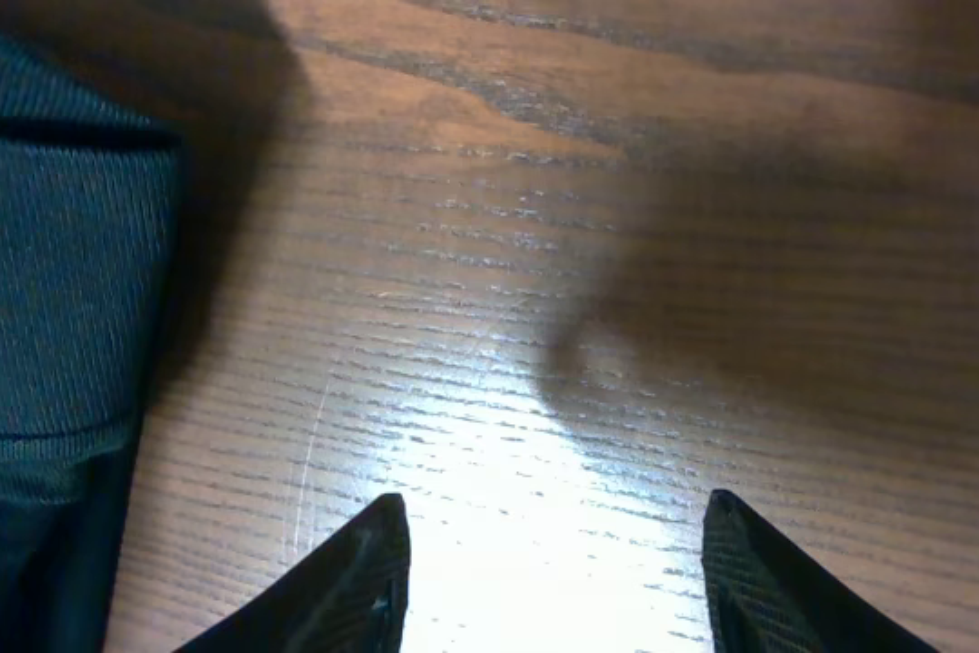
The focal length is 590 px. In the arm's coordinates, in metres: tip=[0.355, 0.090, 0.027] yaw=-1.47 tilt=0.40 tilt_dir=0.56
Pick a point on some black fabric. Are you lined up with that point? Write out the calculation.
Black fabric: pixel (77, 156)
Spot straight below the gripper: (584, 468)
Gap right in the picture: about -0.098 m
Gap up in the picture: about 0.066 m
Picture right, in the arm's axes = (cos(yaw), sin(yaw)) = (cos(-1.47), sin(-1.47)) = (0.101, -0.995)
Picture up, in the arm's axes = (-sin(yaw), cos(yaw)) = (0.995, 0.101)
Move = gap right * picture right + gap up * picture up = -0.098 * (0.101, -0.995) + 0.066 * (0.995, 0.101) = (0.056, 0.104) m
Goal = tip + move = (0.355, 0.090) + (0.056, 0.104) = (0.411, 0.194) m
Length of the move = sqrt(0.056^2 + 0.104^2) = 0.118 m
Lined up (within 0.02 m)? 0.118 >= 0.02, so no
